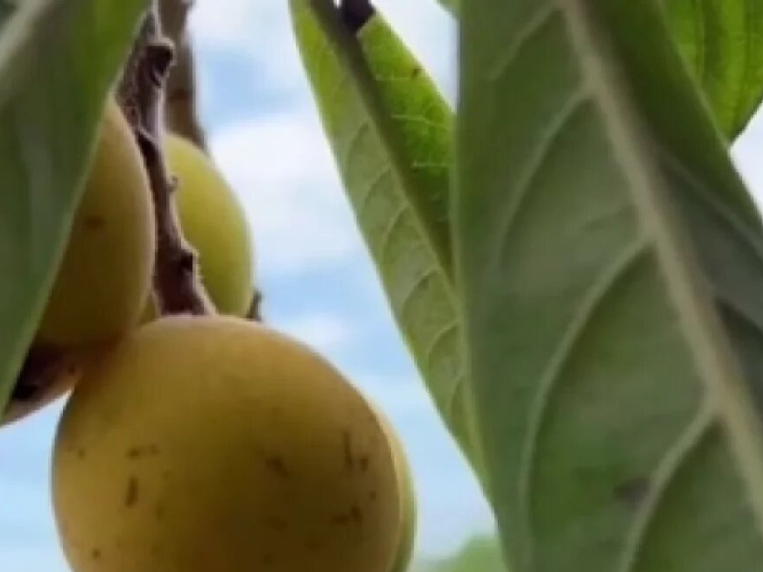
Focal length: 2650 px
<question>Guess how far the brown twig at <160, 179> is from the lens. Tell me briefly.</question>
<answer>Depth: 29.5cm.</answer>
